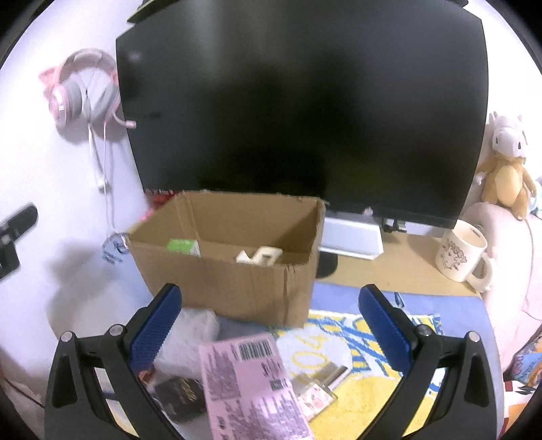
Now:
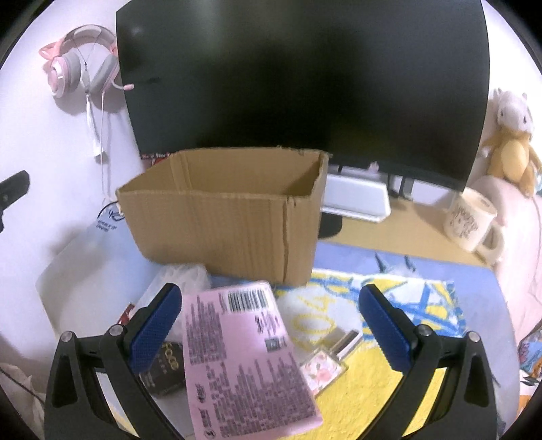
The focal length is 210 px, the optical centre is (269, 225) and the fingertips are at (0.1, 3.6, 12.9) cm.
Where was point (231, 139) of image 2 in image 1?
[231, 174]
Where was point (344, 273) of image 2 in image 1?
[337, 313]
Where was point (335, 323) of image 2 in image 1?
[328, 359]
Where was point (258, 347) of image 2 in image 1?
[265, 387]
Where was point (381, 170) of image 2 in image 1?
[375, 213]
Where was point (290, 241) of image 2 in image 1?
[290, 296]
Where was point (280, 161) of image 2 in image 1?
[280, 207]
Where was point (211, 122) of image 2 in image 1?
[211, 157]
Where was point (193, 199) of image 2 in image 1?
[204, 262]
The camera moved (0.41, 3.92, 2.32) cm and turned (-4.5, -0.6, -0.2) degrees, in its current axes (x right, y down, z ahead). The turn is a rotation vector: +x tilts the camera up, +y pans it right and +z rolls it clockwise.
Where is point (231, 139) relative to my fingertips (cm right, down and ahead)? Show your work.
Same point in image 1: (231, 174)
Lens distortion: too large to triangulate
Depth ≈ 29.6 cm
Right of the camera ≈ -5.8 cm
Down from the camera ≈ -13.1 cm
From the fingertips = (right, down, depth) − fingertips = (-5.8, -13.1, 29.6) − (0.1, 3.6, 12.9) = (-5.9, -16.7, 16.7) cm
Between the fingers? no
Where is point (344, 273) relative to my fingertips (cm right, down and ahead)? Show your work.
Same point in image 1: (337, 313)
Lens distortion: too large to triangulate
Depth ≈ 22.9 cm
Right of the camera ≈ 8.6 cm
Down from the camera ≈ 5.6 cm
From the fingertips = (right, down, depth) − fingertips = (8.6, 5.6, 22.9) − (0.1, 3.6, 12.9) = (8.5, 2.0, 10.0) cm
Between the fingers? no
